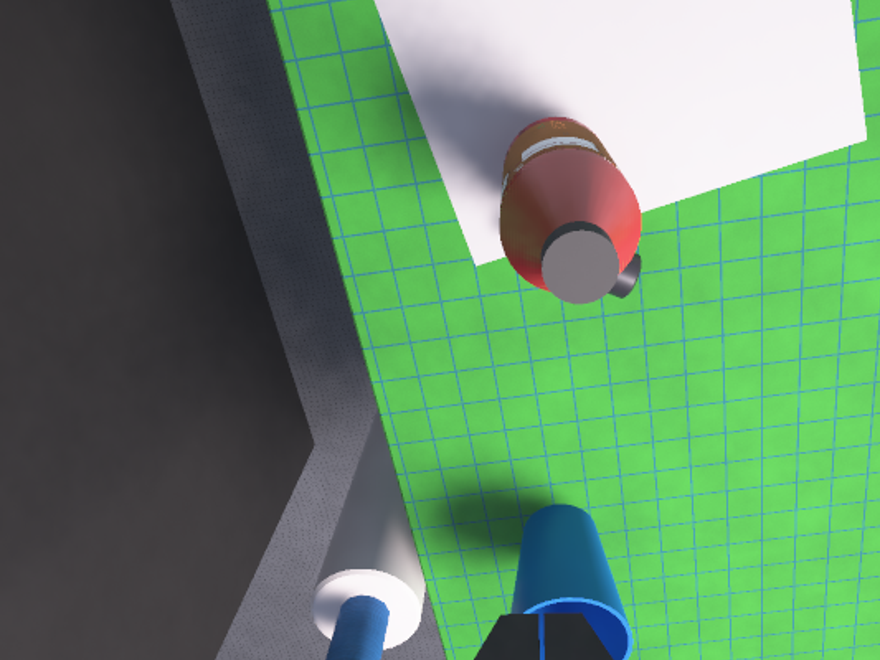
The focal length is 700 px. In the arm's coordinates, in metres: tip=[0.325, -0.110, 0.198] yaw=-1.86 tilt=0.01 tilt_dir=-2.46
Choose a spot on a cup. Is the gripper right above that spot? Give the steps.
Cup: pixel (570, 573)
Spot straight below the gripper: (525, 249)
Gap right in the picture ≈ 0.023 m
Gap up in the picture ≈ -0.246 m
Picture right, in the arm's axes = (cos(yaw), sin(yaw)) = (cos(-1.86), sin(-1.86)) = (-0.285, -0.958)
Picture up, in the arm's axes = (-sin(yaw), cos(yaw)) = (0.958, -0.285)
Move = gap right × picture right + gap up × picture up = 0.023 × (-0.285, -0.958) + (-0.246) × (0.958, -0.285) = (-0.242, 0.048) m
Target = tip + move = (0.325, -0.110) + (-0.242, 0.048) = (0.083, -0.062) m
Distance to move = √((-0.242)² + 0.048²) = 0.247 m
Lined up (within 0.02 m)? 0.247 ≥ 0.02, so no
